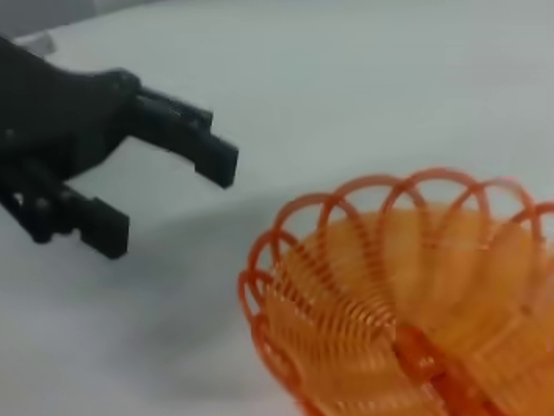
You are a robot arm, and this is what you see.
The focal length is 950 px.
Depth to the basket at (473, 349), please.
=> 35 centimeters
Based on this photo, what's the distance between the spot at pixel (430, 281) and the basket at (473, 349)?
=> 4 centimeters
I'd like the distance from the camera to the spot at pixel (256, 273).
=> 36 centimeters
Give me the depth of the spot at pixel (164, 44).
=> 73 centimeters
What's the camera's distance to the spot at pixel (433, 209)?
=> 39 centimeters
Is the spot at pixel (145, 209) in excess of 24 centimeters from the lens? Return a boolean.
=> True
